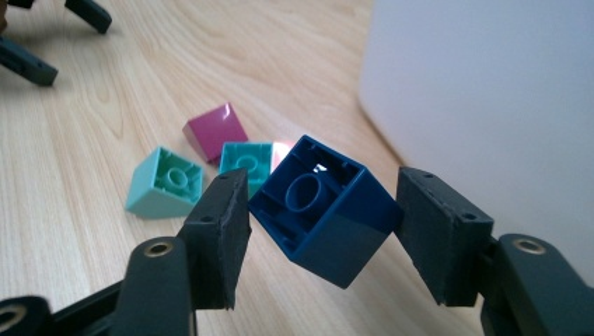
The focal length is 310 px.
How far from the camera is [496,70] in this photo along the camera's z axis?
0.12 m

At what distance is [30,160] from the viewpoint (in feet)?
0.68

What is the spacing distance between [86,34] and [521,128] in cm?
38.8

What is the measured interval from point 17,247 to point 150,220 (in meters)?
0.07

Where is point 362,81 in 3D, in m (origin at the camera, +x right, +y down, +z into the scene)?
(0.050, -0.066, 0.228)

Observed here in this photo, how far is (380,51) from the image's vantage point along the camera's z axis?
0.635 ft

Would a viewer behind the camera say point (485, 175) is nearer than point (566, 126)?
No

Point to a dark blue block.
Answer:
[322, 210]

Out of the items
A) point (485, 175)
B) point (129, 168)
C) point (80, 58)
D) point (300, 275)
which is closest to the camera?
point (485, 175)

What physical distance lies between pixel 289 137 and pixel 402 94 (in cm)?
8.7

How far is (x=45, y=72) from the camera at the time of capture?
0.795 feet

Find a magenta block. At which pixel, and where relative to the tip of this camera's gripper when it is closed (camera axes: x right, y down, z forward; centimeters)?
(215, 130), offset (-6.2, -3.3, 8.8)

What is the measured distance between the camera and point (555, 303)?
4.9 cm

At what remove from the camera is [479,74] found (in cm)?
12.9

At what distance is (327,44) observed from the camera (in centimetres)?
32.2

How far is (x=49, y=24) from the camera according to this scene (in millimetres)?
324

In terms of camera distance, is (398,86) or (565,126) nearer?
(565,126)

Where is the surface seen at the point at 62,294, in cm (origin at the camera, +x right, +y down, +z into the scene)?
(-11.9, 6.4, 15.3)

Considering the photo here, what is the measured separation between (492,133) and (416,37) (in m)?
0.06
